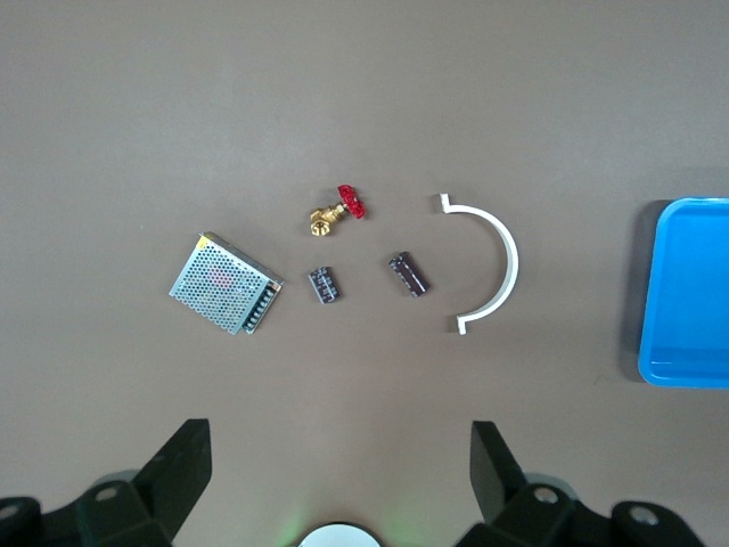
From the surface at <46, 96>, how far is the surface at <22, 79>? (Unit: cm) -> The distance is about 3.7 cm.
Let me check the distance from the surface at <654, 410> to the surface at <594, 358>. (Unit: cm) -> It's about 12.8 cm.
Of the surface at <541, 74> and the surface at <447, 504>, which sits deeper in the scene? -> The surface at <447, 504> lies farther out.
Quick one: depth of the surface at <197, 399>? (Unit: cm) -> It's roughly 68.0 cm from the lens.
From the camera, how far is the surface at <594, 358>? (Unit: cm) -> Close to 64.7 cm.
